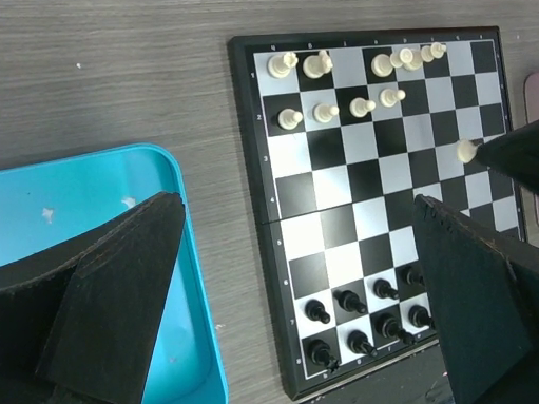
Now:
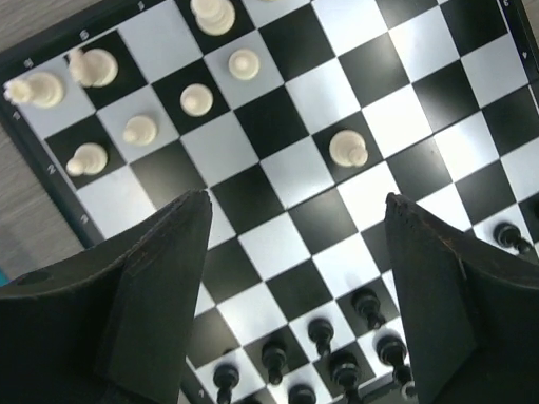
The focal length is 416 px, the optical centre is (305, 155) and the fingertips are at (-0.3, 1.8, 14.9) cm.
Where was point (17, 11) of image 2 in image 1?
[262, 16]
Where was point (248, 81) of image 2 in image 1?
[386, 108]
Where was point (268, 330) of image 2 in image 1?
[350, 280]
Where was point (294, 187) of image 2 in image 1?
[392, 181]
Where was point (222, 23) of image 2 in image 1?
[385, 71]
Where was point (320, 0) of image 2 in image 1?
[429, 80]
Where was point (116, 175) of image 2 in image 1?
[296, 136]
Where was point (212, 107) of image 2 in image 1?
[365, 115]
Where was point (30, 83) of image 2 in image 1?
[291, 58]
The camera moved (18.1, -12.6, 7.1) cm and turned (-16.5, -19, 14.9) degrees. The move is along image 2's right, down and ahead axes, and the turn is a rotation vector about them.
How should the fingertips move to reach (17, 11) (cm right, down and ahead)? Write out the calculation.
In image 1: (262, 16)
Lens distortion: small
Without the rotation = (262, 16) rotated by (16.5, 19, -14.9) degrees = (347, -137)
Disparity in x = 347 - 17 = 330 px
Pixels from centre = 347 - 305 = 42 px
Depth = (focal length * move right - pixels from centre * move ahead) / disparity = (416 * 18.1 - 42 * 7.1) / 330 = (7529.6 - 298.2) / 330 = 7231.4 / 330 = 21.9 cm
Right of the camera ~ -15.4 cm
Down from the camera ~ -7.7 cm
Offset = (right, down, depth) - fingertips = (-15.4, -7.7, 21.9) - (-0.3, 1.8, 14.9) = (-15.1, -9.5, 7.0) cm
Between the fingers? no
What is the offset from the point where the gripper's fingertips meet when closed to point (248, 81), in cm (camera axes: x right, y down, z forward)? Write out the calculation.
In image 1: (386, 108)
Lens distortion: small
Without the rotation = (386, 108) rotated by (16.5, 19, -14.9) degrees = (523, -82)
Disparity in x = 523 - 248 = 275 px
Pixels from centre = 523 - 305 = 218 px
Depth = (focal length * move right - pixels from centre * move ahead) / disparity = (416 * 18.1 - 218 * 7.1) / 275 = (7529.6 - 1547.8) / 275 = 5981.8 / 275 = 21.8 cm
Right of the camera = (x - centre x) * depth / focal length = (248 - 305) * 21.8 / 416 = -3.0 cm
Down from the camera = (y - centre y) * depth / focal length = (81 - 155) * 21.8 / 416 = -3.9 cm
Offset = (right, down, depth) - fingertips = (-3.0, -3.9, 21.8) - (-0.3, 1.8, 14.9) = (-2.7, -5.7, 6.9) cm
Between the fingers? no
